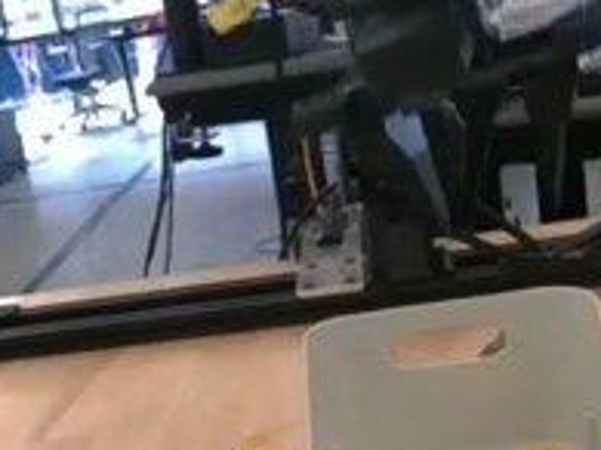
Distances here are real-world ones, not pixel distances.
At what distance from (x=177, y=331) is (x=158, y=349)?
0.023 m

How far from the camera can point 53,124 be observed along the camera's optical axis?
5.572 metres

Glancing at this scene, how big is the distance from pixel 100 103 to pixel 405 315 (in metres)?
5.092

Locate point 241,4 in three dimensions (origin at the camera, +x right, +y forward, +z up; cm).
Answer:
(-7.1, 119.6, 25.3)

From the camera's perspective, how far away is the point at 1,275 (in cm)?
428.7

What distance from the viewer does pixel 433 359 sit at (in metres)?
0.560

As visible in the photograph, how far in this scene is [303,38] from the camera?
1.251 meters

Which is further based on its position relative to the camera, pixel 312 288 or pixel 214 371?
pixel 312 288

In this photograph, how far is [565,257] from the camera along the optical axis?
724 mm

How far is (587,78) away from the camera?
42.32 inches

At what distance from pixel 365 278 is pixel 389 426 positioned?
263mm

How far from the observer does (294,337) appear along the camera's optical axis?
0.713 meters

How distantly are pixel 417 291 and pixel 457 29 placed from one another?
0.258 meters

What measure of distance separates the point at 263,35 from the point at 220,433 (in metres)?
0.737

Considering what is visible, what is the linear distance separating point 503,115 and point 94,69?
4475 millimetres

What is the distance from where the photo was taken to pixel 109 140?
18.348 feet

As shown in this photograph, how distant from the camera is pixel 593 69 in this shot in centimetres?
107.8

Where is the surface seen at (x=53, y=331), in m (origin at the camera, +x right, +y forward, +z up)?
(-0.192, 0.760, -0.082)

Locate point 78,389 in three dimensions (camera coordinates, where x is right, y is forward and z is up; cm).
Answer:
(-15.3, 67.0, -11.3)
